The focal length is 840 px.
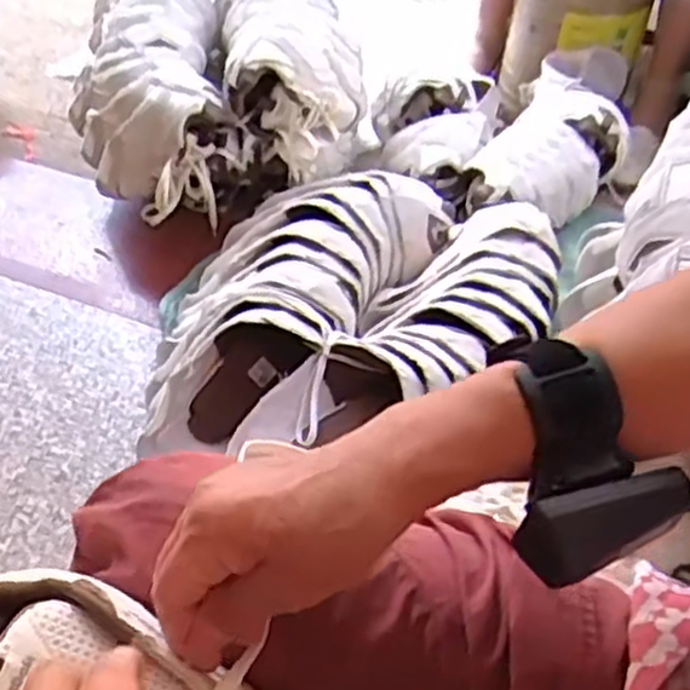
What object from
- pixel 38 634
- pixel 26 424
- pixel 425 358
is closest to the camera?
pixel 38 634

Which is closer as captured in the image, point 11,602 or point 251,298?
point 11,602

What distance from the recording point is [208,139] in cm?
110.0

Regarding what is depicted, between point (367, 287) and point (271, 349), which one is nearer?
point (271, 349)

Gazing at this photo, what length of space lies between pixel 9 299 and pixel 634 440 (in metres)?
0.96

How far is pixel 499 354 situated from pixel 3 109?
132.8 cm

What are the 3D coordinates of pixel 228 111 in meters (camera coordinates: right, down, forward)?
(-0.148, -0.288, 1.075)

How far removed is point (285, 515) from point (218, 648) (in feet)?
0.26

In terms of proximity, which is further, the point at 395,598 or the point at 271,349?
the point at 271,349

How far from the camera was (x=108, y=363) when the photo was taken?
104.4 cm

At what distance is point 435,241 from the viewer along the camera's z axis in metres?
1.06

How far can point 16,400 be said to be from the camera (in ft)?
3.29

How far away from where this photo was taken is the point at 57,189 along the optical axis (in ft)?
4.12

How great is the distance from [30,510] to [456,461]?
705 millimetres

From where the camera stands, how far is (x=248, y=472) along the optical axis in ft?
1.11

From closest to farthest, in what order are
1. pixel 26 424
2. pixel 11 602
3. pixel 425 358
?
pixel 11 602
pixel 425 358
pixel 26 424

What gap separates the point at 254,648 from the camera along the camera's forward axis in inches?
14.13

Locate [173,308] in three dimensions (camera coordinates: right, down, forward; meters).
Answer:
(-0.213, -0.044, 1.035)

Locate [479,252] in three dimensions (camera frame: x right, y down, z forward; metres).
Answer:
(0.152, -0.103, 0.994)

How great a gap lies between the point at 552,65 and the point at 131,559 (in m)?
1.19

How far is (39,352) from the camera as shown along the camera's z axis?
105.1 centimetres

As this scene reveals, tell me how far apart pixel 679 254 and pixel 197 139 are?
2.033 ft

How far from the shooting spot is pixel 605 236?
1014mm
